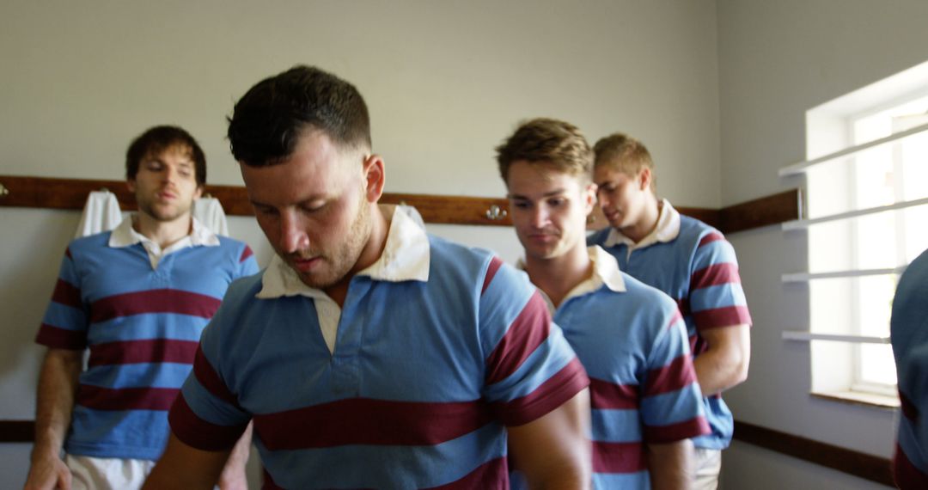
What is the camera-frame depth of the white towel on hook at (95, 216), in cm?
239.3
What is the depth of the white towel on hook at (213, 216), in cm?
251.2
